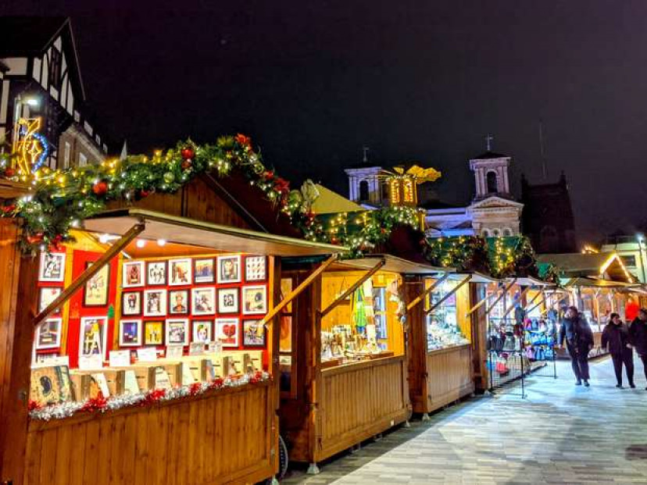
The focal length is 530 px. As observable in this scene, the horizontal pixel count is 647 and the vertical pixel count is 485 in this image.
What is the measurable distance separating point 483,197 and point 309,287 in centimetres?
4687

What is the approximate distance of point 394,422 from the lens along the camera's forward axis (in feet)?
26.0

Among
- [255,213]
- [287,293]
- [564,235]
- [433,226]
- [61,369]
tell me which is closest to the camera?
[61,369]

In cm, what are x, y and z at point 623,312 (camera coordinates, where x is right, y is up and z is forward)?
(1503, -349, 2651)

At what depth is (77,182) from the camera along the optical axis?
11.3 feet

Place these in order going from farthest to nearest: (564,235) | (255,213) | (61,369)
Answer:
(564,235)
(255,213)
(61,369)

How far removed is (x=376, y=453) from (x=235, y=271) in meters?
2.99

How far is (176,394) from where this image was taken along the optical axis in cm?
434

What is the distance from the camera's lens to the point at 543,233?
2488 inches

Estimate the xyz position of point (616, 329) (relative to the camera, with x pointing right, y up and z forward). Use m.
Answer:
(7.00, -2.07, 12.61)

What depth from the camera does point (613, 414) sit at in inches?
356

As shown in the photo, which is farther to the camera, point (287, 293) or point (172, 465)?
point (287, 293)

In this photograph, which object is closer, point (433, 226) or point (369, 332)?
point (369, 332)

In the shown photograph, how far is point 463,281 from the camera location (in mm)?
9211

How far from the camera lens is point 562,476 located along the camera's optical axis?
5558mm

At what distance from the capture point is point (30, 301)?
10.8 ft

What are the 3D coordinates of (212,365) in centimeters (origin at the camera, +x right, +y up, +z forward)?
(-106, -117, 505)

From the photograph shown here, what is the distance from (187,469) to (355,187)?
49.2 m

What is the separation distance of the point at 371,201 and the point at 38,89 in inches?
1418

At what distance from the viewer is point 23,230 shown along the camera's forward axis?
324 cm

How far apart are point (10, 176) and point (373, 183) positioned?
163 feet

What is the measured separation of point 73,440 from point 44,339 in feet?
5.36

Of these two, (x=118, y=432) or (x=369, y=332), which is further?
(x=369, y=332)
